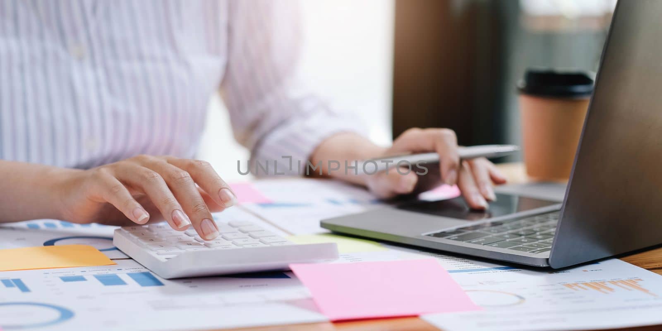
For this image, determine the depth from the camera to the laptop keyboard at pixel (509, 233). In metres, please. 0.707 metres
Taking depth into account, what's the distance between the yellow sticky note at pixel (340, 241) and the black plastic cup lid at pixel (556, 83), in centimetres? 40.5 centimetres
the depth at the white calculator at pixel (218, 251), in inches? 23.7 inches
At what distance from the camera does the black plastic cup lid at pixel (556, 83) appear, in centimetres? 102.4 centimetres
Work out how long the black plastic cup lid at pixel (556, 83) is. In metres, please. 0.077 metres
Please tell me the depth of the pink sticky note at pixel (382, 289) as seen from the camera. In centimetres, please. 58.4 centimetres
